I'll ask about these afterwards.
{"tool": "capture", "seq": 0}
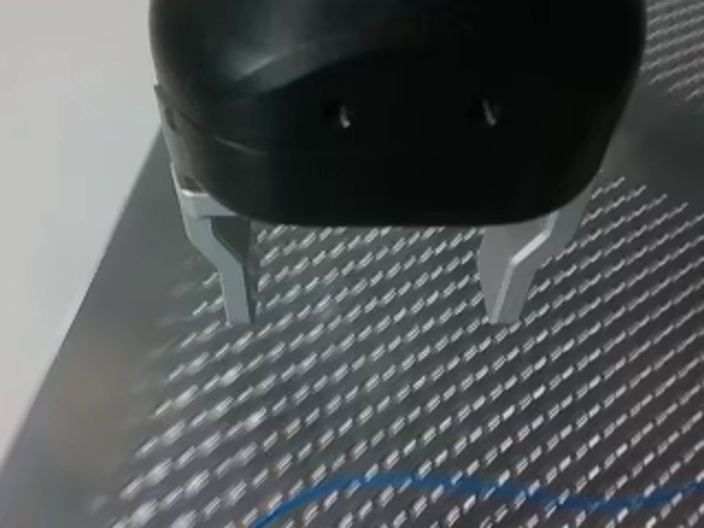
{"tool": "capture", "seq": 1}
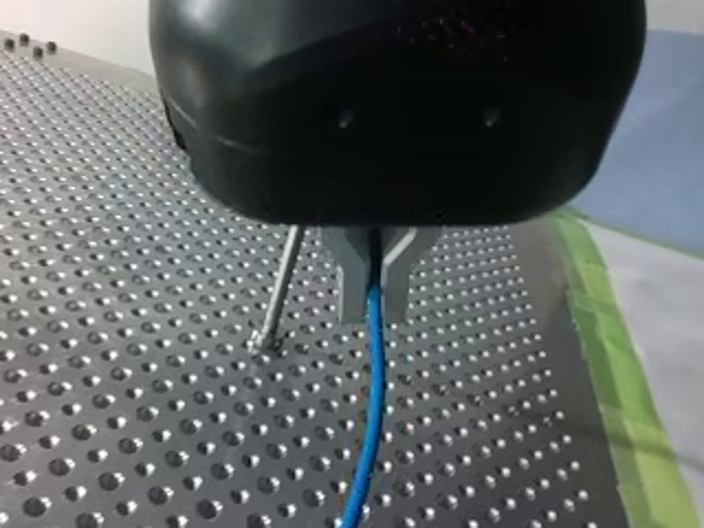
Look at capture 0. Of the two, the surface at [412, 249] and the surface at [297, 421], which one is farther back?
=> It's the surface at [412, 249].
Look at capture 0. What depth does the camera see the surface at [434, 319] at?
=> About 17.0 inches.
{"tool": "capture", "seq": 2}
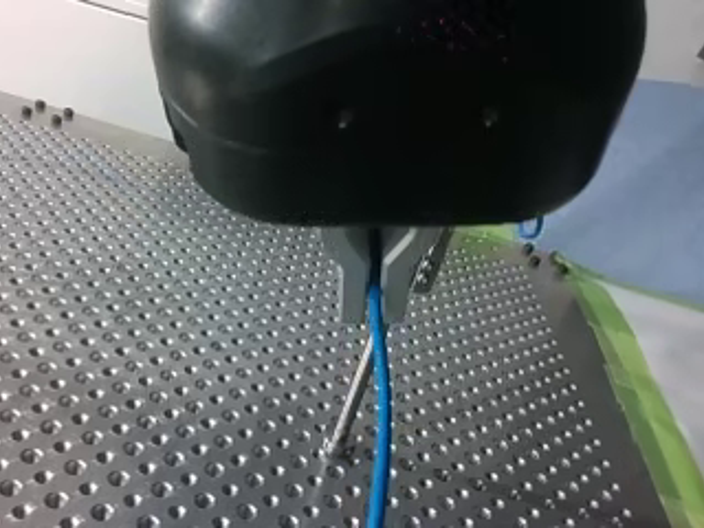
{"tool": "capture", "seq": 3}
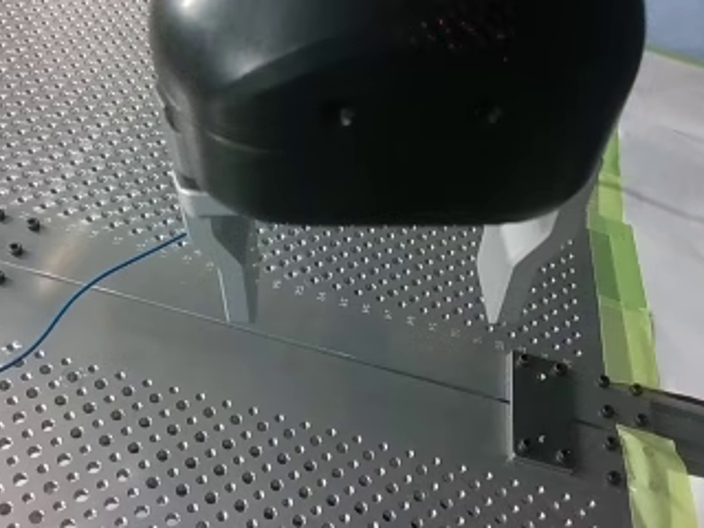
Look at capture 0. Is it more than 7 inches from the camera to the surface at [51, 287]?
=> yes
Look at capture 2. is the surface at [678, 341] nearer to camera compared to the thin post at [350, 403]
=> no
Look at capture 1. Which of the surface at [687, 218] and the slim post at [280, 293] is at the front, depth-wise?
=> The nearer one is the slim post at [280, 293].
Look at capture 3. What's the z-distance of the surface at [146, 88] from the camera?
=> I'd say 27.6 inches.
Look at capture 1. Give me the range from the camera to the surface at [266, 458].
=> It's 11.4 inches away.
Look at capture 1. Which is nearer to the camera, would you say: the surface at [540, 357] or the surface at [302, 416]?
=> The surface at [302, 416] is nearer the lens.
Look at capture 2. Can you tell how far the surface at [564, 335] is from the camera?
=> Maybe 22.3 inches.
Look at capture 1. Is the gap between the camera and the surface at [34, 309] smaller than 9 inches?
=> no
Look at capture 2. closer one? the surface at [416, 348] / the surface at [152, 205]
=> Pretty sure it's the surface at [416, 348].
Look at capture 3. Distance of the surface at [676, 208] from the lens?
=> 30.9 inches or so.
